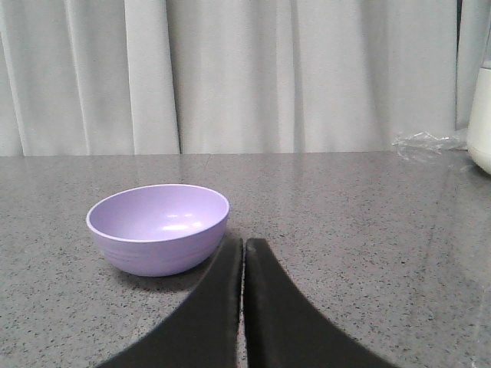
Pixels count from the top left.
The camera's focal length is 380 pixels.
The gap between the jaw tips and the lavender bowl is about 12.2 in.
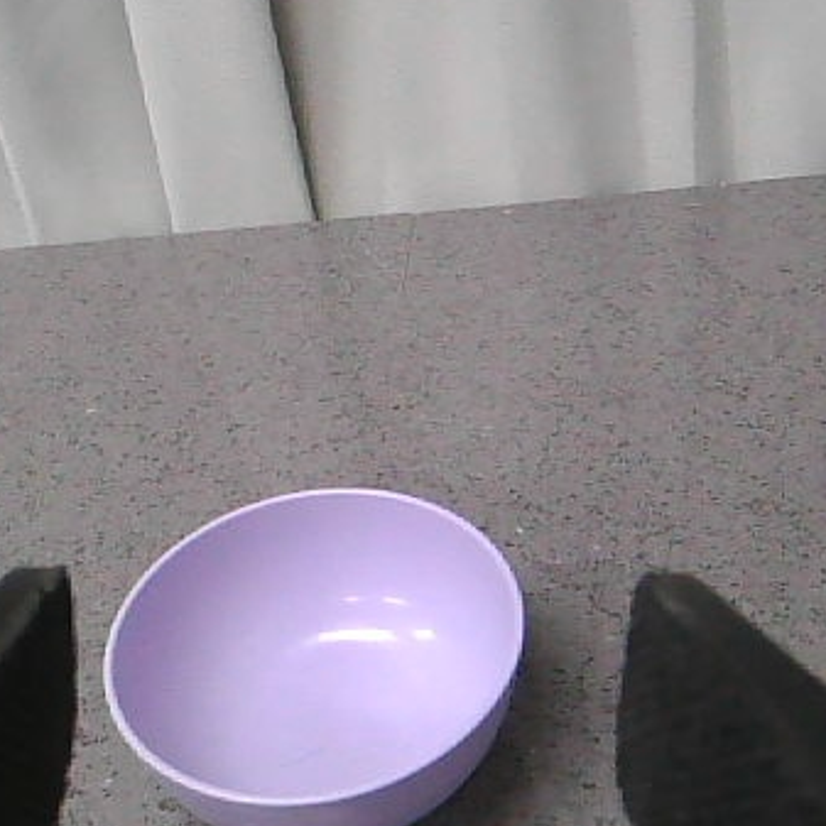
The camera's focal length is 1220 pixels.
The gap between the jaw tips and the bowl is about 12.5 in.
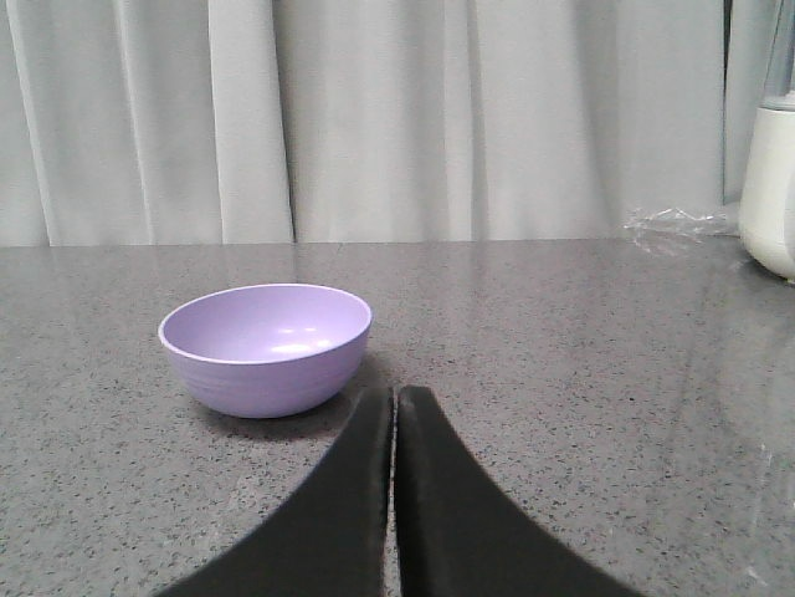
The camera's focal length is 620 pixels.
The gap between the jaw tips and the lavender bowl is about 13.4 in.
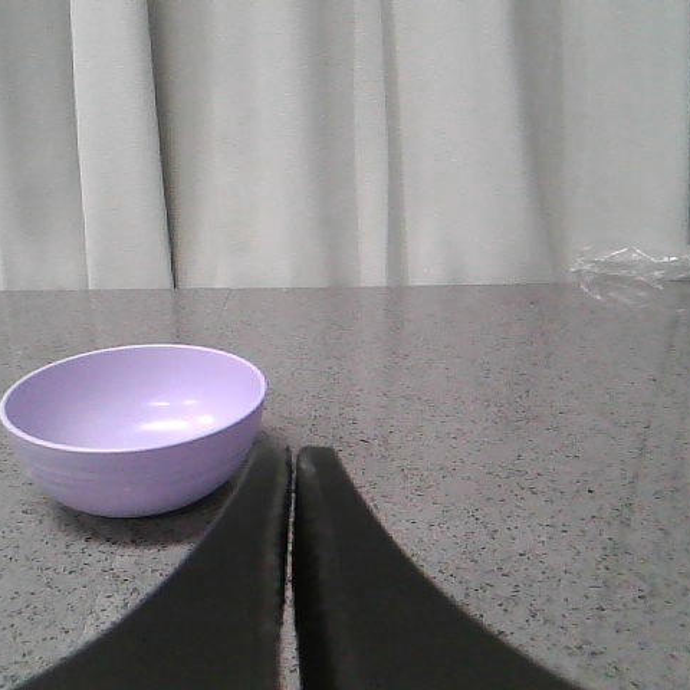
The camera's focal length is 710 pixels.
The gap between the jaw tips and the lavender bowl is about 12.2 in.
